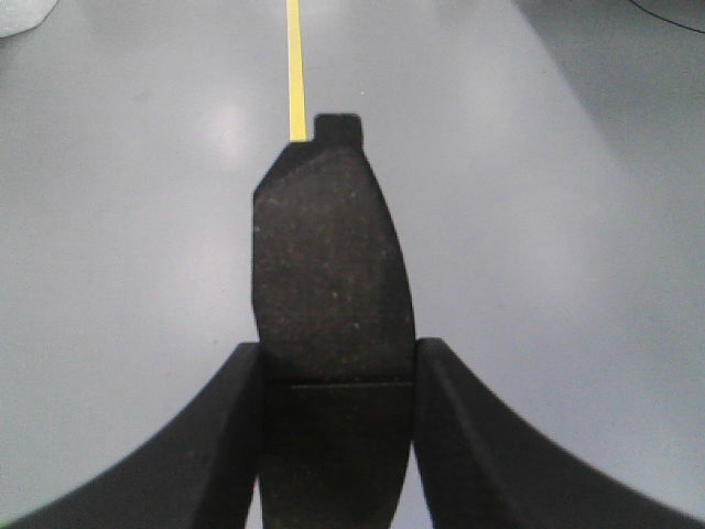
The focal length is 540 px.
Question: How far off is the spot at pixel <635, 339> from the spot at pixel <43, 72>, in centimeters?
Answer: The direct distance between the spot at pixel <43, 72> and the spot at pixel <635, 339> works out to 229 cm.

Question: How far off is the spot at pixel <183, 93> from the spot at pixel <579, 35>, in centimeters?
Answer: The direct distance between the spot at pixel <579, 35> and the spot at pixel <183, 93> works out to 155 cm.

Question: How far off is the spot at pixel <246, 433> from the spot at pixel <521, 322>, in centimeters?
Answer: The direct distance between the spot at pixel <521, 322> and the spot at pixel <246, 433> works out to 126 cm.

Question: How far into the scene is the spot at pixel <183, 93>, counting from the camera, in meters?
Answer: From where the picture was taken, the spot at pixel <183, 93> is about 2.04 m away.

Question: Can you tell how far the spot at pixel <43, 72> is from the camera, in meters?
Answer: Measured from the camera, the spot at pixel <43, 72> is 2.22 m away.

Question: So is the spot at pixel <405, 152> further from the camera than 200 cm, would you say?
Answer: nope

